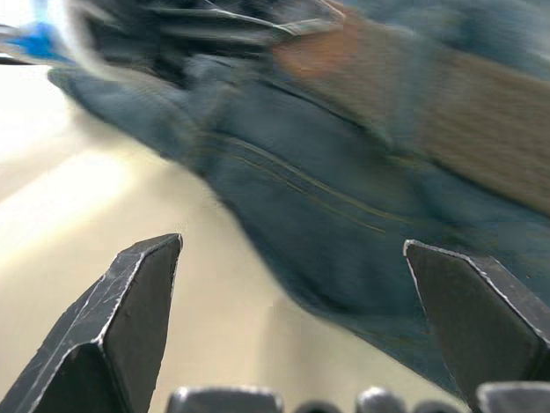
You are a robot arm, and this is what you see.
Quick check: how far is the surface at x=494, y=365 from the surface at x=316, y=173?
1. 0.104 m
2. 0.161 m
1.
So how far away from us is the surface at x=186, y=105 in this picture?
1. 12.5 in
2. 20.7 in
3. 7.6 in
3.
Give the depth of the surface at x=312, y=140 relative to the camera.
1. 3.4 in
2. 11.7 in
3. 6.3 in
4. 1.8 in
3.
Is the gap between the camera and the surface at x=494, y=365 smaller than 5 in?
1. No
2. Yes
2.
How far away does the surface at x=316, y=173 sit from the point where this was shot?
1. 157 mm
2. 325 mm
1.
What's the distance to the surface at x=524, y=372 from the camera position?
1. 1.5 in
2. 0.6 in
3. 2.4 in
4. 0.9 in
3.
